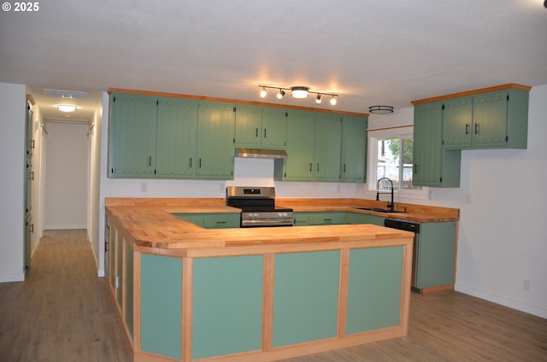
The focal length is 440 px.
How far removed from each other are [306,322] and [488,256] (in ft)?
9.26

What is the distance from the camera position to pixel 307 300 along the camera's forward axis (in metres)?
3.25

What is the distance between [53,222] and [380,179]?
736 cm

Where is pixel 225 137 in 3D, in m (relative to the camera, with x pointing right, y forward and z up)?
(-0.65, 5.93, 0.58)

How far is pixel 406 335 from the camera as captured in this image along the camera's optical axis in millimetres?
3707

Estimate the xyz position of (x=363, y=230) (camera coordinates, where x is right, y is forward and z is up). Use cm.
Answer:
(75, 363, -41)

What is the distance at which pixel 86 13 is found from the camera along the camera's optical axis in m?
2.76

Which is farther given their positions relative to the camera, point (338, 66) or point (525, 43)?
point (338, 66)

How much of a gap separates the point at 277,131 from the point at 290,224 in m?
1.35

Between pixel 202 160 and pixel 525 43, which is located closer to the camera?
pixel 525 43

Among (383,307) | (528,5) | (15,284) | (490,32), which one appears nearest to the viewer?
(528,5)

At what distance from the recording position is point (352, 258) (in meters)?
3.42

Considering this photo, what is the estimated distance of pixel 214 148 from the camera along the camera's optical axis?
19.3ft

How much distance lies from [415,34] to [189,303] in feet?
7.73

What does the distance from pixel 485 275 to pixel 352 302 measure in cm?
242

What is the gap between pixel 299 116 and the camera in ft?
20.9

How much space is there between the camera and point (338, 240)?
3.28 metres

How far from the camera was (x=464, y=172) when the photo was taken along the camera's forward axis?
534 cm

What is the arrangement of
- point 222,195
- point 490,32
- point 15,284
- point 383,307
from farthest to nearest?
point 222,195 > point 15,284 > point 383,307 > point 490,32

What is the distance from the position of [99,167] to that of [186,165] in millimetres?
1154

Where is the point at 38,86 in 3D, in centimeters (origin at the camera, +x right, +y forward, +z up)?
(-279, 521, 112)

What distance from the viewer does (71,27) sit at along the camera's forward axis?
3.03 meters

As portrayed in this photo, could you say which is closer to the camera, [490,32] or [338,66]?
[490,32]
